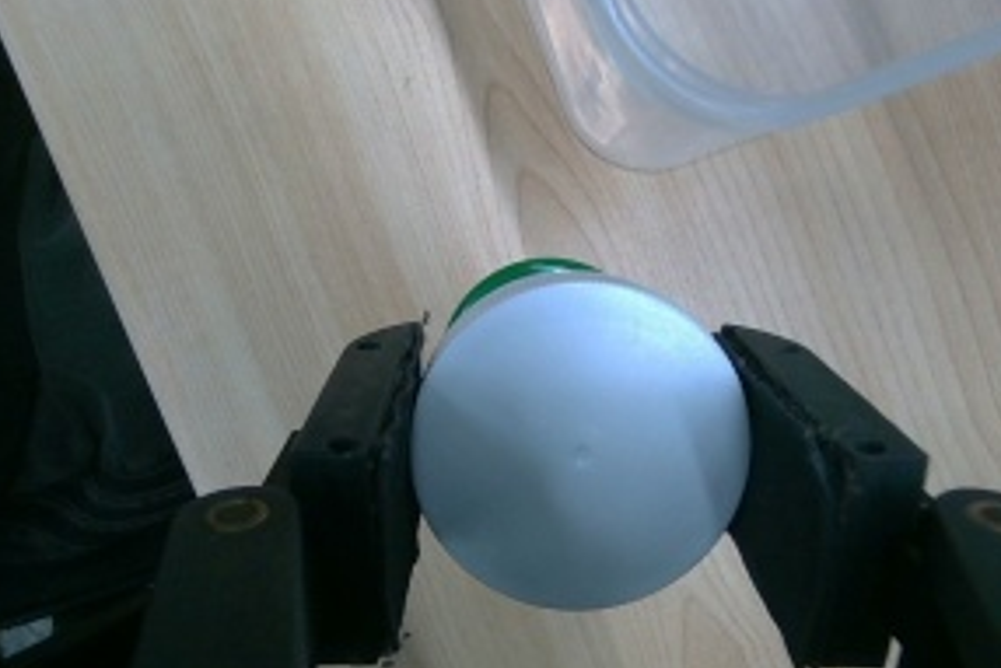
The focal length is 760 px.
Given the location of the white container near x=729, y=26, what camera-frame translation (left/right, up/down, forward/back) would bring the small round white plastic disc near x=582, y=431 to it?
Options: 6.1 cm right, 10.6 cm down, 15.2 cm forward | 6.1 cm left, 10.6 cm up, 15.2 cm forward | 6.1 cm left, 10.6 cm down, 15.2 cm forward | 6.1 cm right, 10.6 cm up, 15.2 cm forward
6.1 cm right, 10.6 cm up, 15.2 cm forward
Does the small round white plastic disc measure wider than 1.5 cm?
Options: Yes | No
Yes
